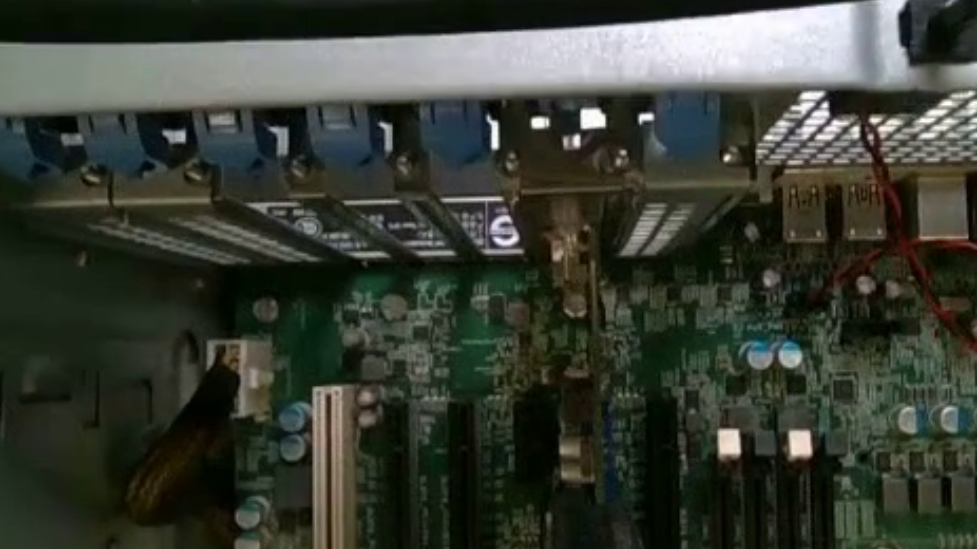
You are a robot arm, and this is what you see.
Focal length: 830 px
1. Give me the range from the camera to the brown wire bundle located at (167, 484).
It's about 19.9 cm away.
